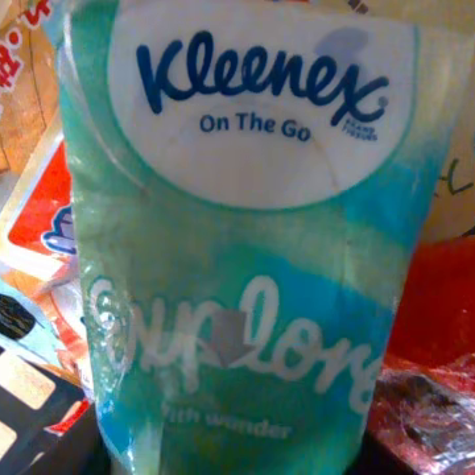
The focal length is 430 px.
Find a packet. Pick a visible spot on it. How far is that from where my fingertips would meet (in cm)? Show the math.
Where the fingertips would meet: pixel (217, 389), depth ≈ 9.5 cm
Packet: pixel (260, 112), depth ≈ 5.4 cm
Forward = object depth - fingertip depth = 5.4 - 9.5 = -4.1 cm
Right of the fingertips ≈ 0.6 cm
Down from the fingertips ≈ -5.0 cm
Straight-line distance = sqrt(forward^2 + right^2 + down^2) = sqrt((-4.1)^2 + 0.6^2 + (-5.0)^2) = 6.5 cm
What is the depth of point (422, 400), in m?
0.095
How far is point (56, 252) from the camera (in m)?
0.106
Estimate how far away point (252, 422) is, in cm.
6.1
